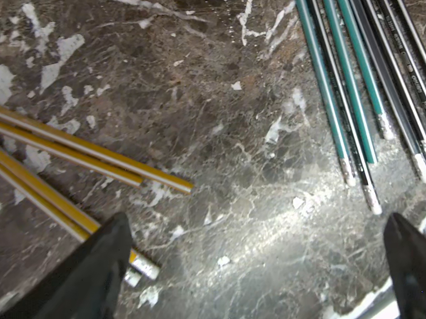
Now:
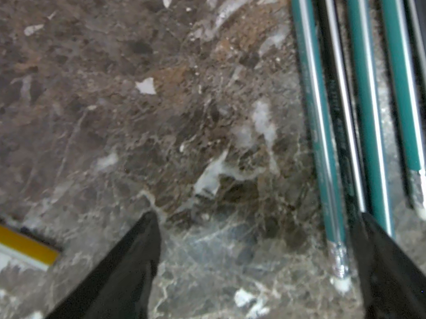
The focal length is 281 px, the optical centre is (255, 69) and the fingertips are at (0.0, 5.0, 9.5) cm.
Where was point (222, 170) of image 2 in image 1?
[279, 127]
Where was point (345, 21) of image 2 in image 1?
[333, 43]
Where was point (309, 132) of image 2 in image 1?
[322, 101]
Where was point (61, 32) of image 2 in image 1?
[192, 62]
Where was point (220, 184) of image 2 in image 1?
[279, 135]
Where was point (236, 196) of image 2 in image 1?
[288, 141]
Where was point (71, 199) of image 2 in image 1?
[198, 152]
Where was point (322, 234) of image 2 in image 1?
[337, 158]
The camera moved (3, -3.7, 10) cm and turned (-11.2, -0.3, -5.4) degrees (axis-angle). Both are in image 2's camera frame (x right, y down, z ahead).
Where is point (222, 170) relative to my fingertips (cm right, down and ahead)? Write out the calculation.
Match in image 1: (279, 127)
Lens distortion: small
Without the rotation = (279, 127) rotated by (11.2, 0.3, 5.4) degrees = (277, 73)
Disparity in y = 73 - 170 = -97 px
Pixels from centre = 73 - 69 = 4 px
Depth = (focal length × move down - pixels from centre × move ahead) / disparity = (281 × (-3.7) - 4 × 10) / (-97) = (-1039.7 - 40) / (-97) = -1079.7 / (-97) = 11.1 cm
Right of the camera ≈ -1.3 cm
Down from the camera ≈ 3.7 cm
From the fingertips = (right, down, depth) - fingertips = (-1.3, 3.7, 11.1) - (0.0, 5.0, 9.5) = (-1.3, -1.3, 1.6) cm
Would the fingertips close on that exact spot? no
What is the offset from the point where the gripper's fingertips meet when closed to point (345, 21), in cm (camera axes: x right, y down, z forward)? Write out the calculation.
Match in image 1: (333, 43)
Lens distortion: small
Without the rotation = (333, 43) rotated by (11.2, 0.3, 5.4) degrees = (342, -6)
Disparity in y = -6 - 21 = -27 px
Pixels from centre = -6 - 69 = -75 px
Depth = (focal length × move down - pixels from centre × move ahead) / disparity = (281 × (-3.7) - (-75) × 10) / (-27) = (-1039.7 - (-750)) / (-27) = -289.7 / (-27) = 10.7 cm
Right of the camera = (x - centre x) × depth / focal length = (345 - 255) × 10.7 / 281 = 3.4 cm
Down from the camera = (y - centre y) × depth / focal length = (21 - 69) × 10.7 / 281 = -1.8 cm
From the fingertips = (right, down, depth) - fingertips = (3.4, -1.8, 10.7) - (0.0, 5.0, 9.5) = (3.4, -6.8, 1.2) cm
Would the fingertips close on that exact spot? no
